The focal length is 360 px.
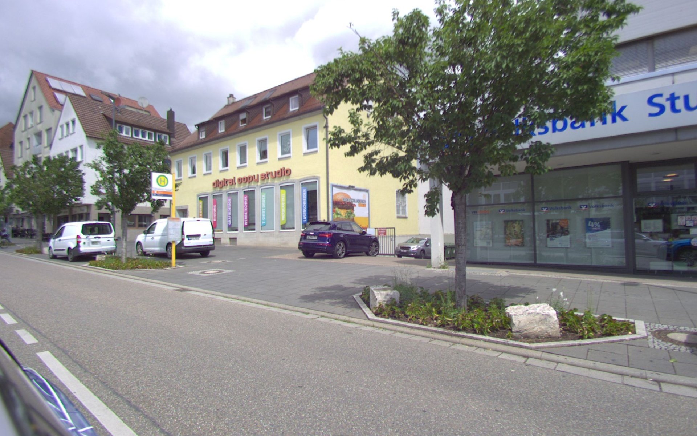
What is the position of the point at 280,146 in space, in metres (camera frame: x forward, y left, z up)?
(22.32, 3.88, 4.22)

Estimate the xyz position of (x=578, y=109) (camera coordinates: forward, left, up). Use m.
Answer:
(5.02, -3.26, 1.45)

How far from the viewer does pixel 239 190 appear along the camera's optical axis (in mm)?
24442

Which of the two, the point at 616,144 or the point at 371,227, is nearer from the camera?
the point at 616,144

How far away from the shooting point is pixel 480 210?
1399 inches

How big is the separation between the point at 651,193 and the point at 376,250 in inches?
410

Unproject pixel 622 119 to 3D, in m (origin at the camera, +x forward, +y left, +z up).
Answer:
(8.13, -6.27, 2.11)

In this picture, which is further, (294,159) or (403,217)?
(403,217)

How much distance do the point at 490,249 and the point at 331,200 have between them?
951 cm

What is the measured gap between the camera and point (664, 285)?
749 centimetres

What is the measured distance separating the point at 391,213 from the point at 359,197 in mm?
3913

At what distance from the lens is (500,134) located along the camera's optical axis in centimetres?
525

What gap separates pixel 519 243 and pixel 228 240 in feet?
62.6

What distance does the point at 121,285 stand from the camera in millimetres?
9450

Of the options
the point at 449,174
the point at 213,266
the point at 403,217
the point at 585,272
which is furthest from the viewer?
the point at 403,217

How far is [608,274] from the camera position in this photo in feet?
30.4

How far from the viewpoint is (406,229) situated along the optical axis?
87.7 ft

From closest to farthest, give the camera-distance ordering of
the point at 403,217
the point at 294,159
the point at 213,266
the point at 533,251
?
the point at 533,251 → the point at 213,266 → the point at 294,159 → the point at 403,217

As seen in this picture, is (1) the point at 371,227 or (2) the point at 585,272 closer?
(2) the point at 585,272

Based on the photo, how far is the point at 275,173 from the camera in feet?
72.9

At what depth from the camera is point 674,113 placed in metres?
7.60

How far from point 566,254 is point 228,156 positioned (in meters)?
21.2

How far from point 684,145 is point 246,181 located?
831 inches
